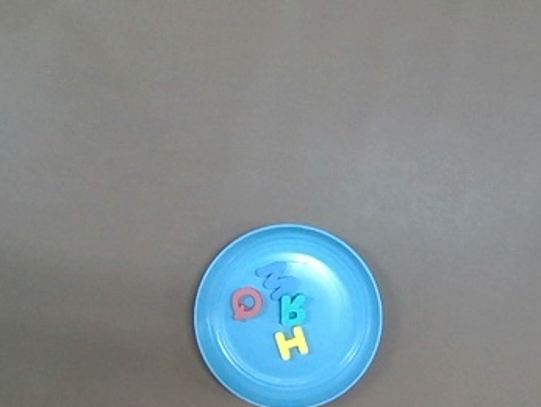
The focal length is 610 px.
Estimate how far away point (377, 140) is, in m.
0.656
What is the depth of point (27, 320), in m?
0.648
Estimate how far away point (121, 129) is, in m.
0.644
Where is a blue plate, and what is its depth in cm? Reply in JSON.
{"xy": [343, 334], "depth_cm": 65.7}
